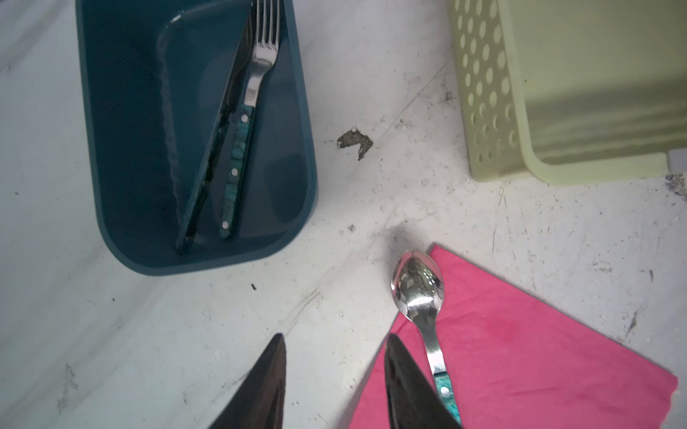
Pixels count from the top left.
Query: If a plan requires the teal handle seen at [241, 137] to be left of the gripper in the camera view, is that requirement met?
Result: yes
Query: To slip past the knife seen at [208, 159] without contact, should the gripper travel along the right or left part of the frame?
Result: right
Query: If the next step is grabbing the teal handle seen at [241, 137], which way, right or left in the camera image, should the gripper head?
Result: left
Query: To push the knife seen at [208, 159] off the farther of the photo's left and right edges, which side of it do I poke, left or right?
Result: left
